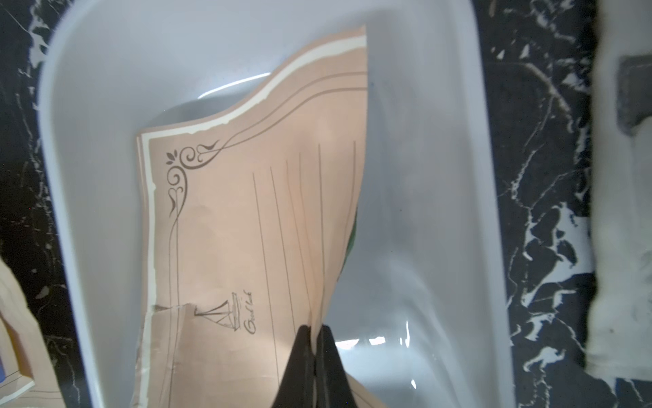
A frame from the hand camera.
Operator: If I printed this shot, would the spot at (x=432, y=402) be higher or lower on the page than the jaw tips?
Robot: lower
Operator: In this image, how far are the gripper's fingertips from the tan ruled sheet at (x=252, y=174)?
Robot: 79mm
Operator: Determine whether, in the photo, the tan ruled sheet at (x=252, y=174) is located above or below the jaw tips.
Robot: above
